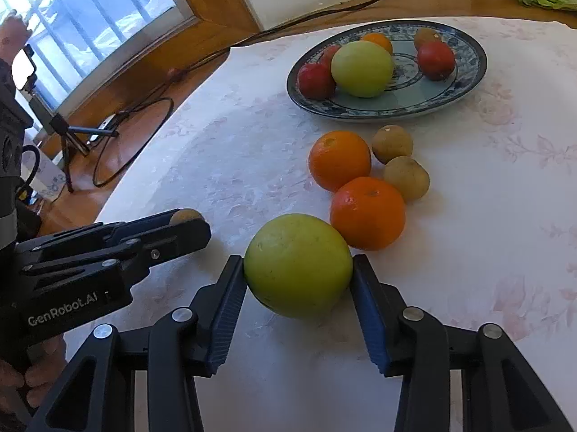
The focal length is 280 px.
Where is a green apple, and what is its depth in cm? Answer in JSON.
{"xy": [297, 261], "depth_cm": 10.0}
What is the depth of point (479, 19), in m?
0.241
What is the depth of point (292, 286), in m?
0.099
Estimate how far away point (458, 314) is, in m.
0.099
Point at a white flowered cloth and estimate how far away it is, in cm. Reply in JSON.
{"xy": [532, 232], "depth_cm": 10.2}
